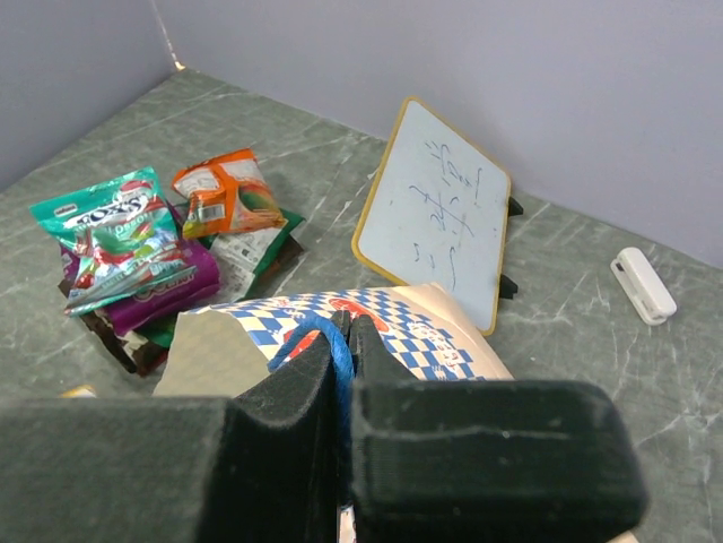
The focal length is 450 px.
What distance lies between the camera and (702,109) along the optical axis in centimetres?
50.9

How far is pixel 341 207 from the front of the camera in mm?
695

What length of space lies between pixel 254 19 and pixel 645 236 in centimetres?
72.6

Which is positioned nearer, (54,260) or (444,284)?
(444,284)

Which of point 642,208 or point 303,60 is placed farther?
point 303,60

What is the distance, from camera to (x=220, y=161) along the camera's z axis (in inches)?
24.50

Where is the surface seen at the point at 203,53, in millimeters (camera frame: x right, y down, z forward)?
(-332, -428, 879)

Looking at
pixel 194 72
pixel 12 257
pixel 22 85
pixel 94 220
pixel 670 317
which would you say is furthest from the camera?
pixel 194 72

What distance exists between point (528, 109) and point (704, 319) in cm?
36.9

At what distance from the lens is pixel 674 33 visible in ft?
1.548

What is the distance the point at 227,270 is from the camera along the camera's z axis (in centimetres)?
57.6

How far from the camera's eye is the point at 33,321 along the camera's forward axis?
0.577m

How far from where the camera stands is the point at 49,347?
555 millimetres

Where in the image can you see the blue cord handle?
[341, 363]

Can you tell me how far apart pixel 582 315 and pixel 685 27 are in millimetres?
342

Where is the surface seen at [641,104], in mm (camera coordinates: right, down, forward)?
(333, -201, 540)

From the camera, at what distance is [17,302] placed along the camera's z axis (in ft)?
1.949

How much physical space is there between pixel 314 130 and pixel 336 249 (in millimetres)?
276
